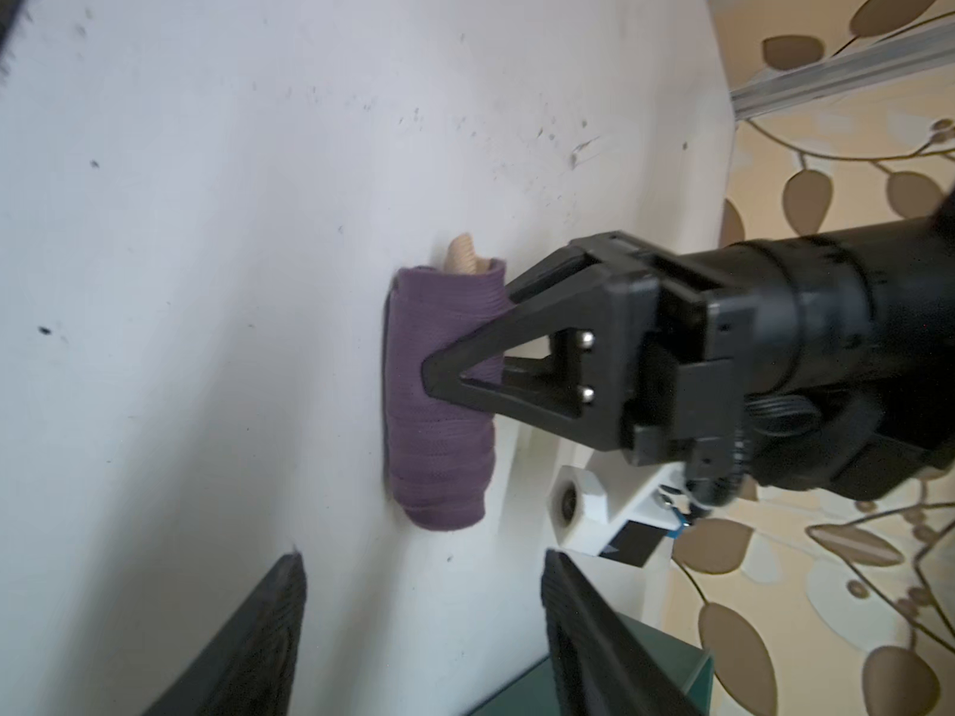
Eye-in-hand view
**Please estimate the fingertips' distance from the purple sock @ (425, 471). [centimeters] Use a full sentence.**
The gap from the gripper tips to the purple sock @ (425, 471) is around 8.1 centimeters.

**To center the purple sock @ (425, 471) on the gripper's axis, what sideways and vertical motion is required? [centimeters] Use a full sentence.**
The in-plane displacement from the gripper axis to the purple sock @ (425, 471) amounts to 0.3 centimeters right and 3.6 centimeters down.

